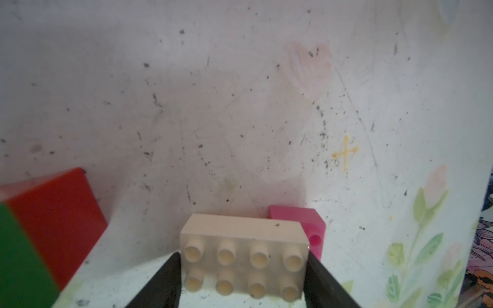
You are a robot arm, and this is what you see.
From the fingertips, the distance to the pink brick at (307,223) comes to 2 inches.
